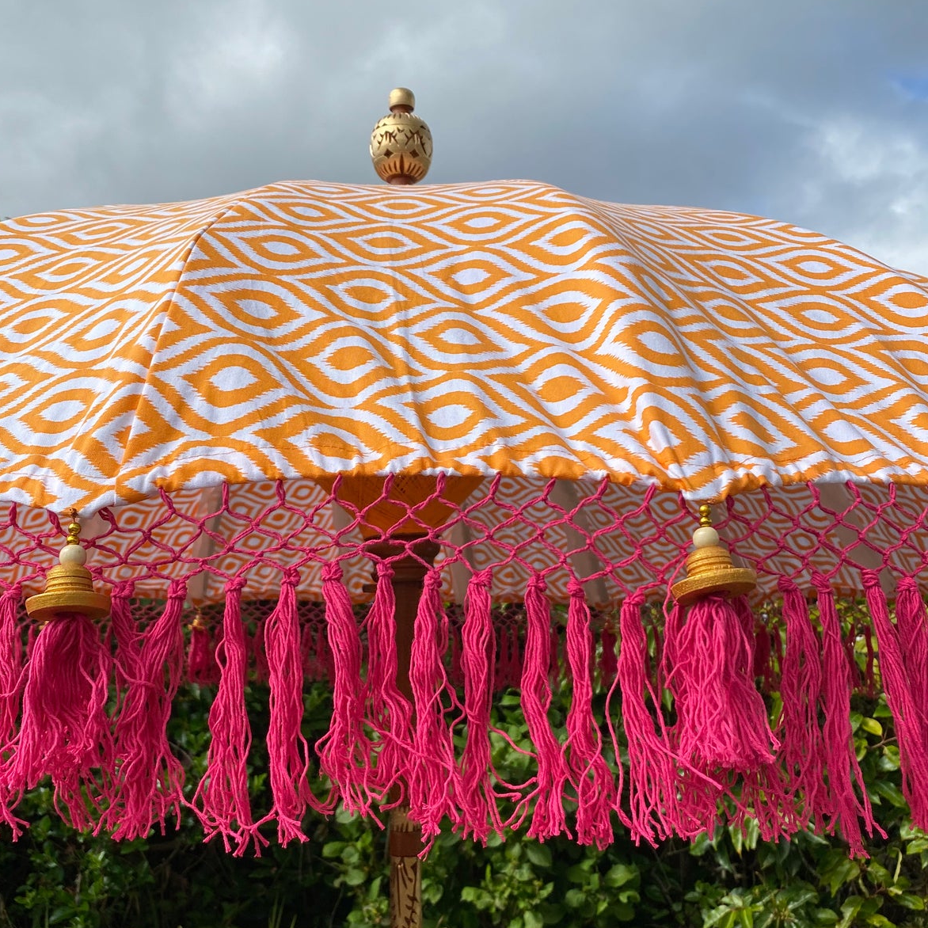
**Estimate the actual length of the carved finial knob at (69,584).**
Approximately 6.6 cm.

